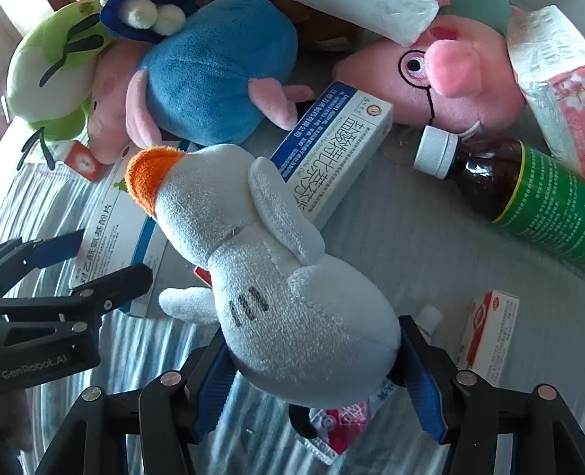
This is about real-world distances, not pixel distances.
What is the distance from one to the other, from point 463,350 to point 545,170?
10.3 centimetres

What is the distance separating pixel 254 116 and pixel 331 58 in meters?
0.101

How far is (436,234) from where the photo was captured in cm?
15.1

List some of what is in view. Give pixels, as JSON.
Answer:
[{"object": "orange beak", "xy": [150, 177]}]

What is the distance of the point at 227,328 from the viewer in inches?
3.62

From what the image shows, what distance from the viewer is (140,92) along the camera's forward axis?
0.149m

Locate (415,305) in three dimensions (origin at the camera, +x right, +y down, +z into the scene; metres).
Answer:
(0.064, 0.036, 0.140)

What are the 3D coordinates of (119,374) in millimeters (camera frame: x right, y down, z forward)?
(-118, 89, 153)

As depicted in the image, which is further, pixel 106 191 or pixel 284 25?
pixel 106 191

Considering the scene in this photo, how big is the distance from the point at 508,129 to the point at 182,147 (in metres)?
0.231

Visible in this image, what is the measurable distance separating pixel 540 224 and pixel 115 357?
0.267m

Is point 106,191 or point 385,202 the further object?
point 106,191

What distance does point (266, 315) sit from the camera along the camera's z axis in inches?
3.44

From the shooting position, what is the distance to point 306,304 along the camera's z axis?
0.085m

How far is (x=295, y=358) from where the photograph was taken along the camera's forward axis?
84 mm

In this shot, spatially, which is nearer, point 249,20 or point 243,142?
point 249,20

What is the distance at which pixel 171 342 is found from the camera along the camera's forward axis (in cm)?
15.4

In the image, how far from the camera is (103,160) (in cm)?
20.5
